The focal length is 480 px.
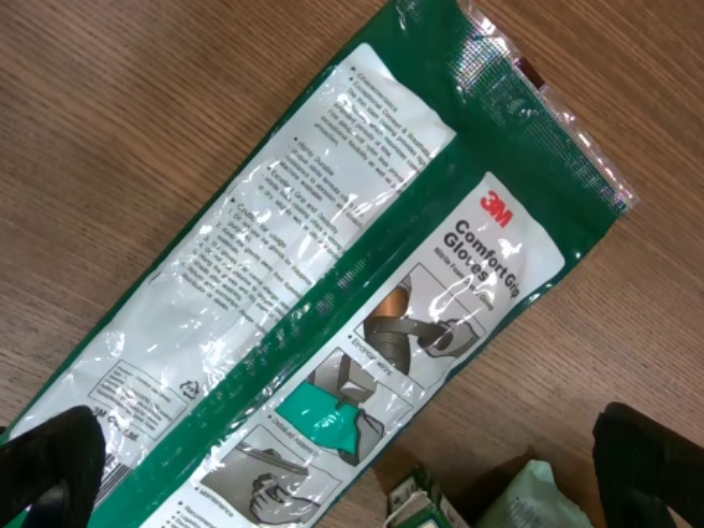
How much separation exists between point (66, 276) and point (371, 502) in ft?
0.581

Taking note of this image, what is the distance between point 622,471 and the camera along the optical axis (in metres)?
0.079

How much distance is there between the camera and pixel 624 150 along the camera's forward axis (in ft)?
0.716

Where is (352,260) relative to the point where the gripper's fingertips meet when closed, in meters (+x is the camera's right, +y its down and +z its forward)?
(0.001, -0.035, 0.096)

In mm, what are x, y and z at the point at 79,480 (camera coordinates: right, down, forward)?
(-45, 36, 78)

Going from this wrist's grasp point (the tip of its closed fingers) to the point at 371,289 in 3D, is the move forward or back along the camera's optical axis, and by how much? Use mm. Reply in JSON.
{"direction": "forward", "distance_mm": 98}

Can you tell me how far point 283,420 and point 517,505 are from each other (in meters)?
0.130

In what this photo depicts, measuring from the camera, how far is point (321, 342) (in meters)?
0.195

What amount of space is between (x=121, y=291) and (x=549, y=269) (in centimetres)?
18.5

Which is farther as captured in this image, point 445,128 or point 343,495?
point 343,495

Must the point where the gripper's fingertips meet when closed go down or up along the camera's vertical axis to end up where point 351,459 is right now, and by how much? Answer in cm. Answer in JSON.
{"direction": "down", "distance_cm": 5.4}

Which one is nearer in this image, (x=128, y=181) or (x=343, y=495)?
(x=128, y=181)

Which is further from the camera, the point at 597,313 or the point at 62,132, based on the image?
the point at 597,313

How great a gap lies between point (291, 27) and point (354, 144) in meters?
0.053

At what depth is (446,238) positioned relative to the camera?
0.638ft

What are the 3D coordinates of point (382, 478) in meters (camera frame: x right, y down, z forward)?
(0.015, 0.107, 0.237)

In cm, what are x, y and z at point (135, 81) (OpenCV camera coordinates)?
(-8.3, -7.0, 18.2)

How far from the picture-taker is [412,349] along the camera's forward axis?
0.202 m

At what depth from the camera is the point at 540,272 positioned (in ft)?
0.691

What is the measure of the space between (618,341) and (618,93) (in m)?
0.120

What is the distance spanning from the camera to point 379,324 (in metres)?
0.197

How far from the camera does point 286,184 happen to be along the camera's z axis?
0.185 meters

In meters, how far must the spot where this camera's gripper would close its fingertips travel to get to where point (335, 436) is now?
0.119

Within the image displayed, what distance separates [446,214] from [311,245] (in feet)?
0.183

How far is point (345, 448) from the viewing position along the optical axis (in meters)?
0.210
